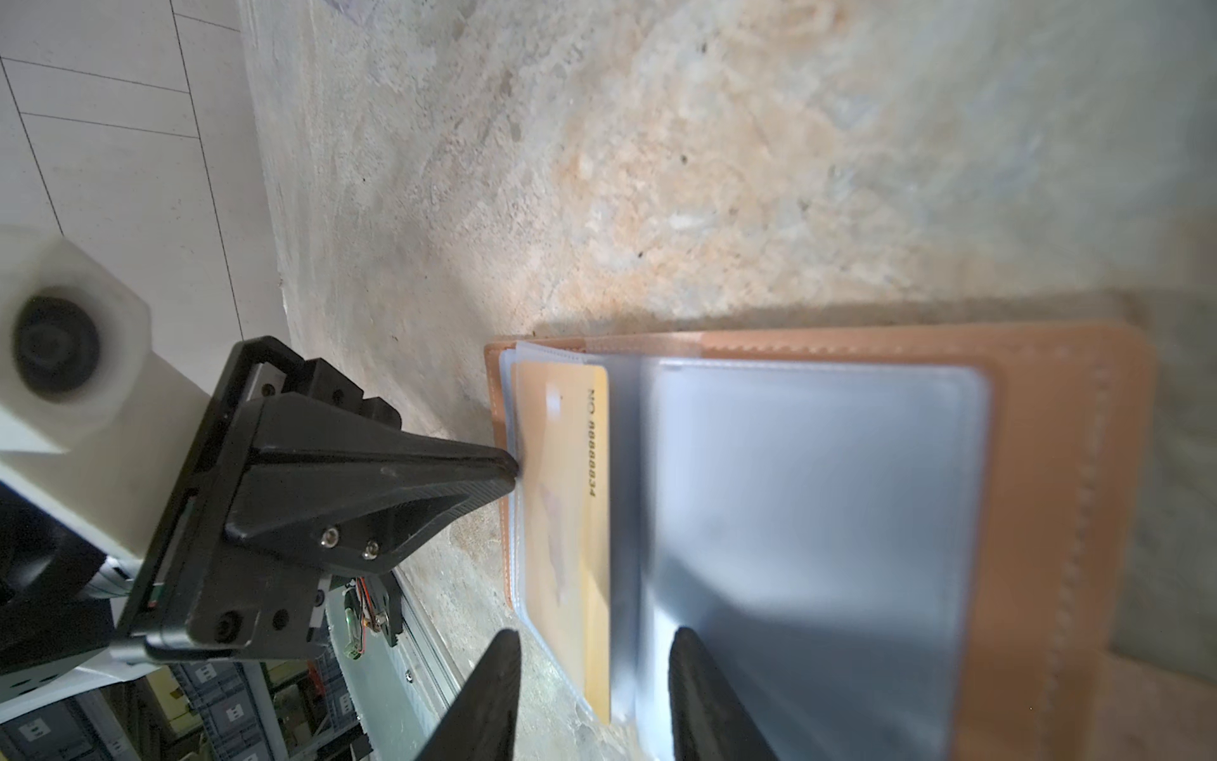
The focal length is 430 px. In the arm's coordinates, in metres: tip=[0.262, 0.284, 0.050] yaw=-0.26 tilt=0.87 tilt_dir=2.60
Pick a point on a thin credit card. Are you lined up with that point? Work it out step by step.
Thin credit card: pixel (560, 392)
Where the gripper would land if it went straight down: (655, 601)
Offset right in the image ≈ -0.032 m
Offset up in the image ≈ 0.047 m
Image right, in the arm's axes = (cos(yaw), sin(yaw)) = (cos(-0.26), sin(-0.26)) = (0.966, -0.257)
Image up, in the arm's axes = (-sin(yaw), cos(yaw)) = (0.257, 0.966)
Move = offset right * image right + offset up * image up = -0.032 * (0.966, -0.257) + 0.047 * (0.257, 0.966) = (-0.019, 0.054) m
Goal = tip + move = (0.262, 0.284) + (-0.019, 0.054) = (0.243, 0.338) m
Length of the move = sqrt((-0.019)^2 + 0.054^2) = 0.057 m
Lined up (within 0.02 m)? 0.057 >= 0.02, so no
